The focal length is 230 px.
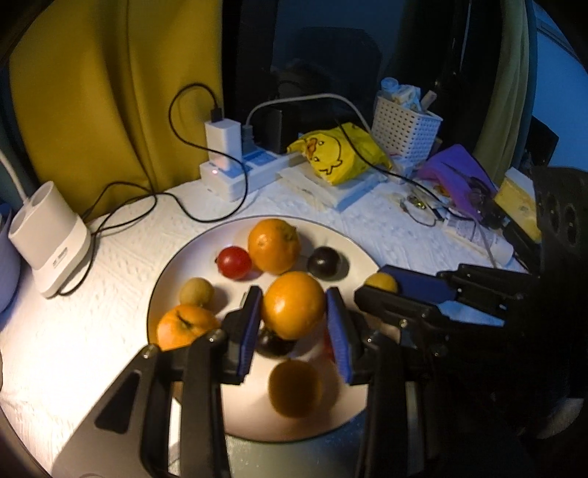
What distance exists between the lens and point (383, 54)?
416 mm

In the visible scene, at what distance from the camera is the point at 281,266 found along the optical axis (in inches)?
6.75

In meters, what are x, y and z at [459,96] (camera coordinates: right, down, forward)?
(0.645, -0.545, 0.558)

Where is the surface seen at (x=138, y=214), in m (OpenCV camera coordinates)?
(-0.190, -0.028, 0.229)

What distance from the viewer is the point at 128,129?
185mm

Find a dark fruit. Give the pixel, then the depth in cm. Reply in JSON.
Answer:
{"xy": [274, 344], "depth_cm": 12.5}

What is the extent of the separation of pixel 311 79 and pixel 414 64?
1.622 feet

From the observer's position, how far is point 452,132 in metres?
0.664

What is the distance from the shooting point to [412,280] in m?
0.139

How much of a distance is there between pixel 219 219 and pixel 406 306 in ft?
0.650

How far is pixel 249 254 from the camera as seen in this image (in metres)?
0.172

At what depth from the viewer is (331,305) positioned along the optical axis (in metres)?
0.106

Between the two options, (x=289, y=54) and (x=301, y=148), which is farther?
(x=289, y=54)

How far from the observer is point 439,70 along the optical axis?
558mm

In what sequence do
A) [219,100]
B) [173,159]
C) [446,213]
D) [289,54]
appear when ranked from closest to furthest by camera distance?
[219,100], [173,159], [446,213], [289,54]

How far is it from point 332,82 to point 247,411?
537 millimetres

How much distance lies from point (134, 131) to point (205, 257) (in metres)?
0.180

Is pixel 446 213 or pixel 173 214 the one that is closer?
pixel 173 214

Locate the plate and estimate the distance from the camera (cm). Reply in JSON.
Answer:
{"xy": [173, 272], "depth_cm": 15.4}
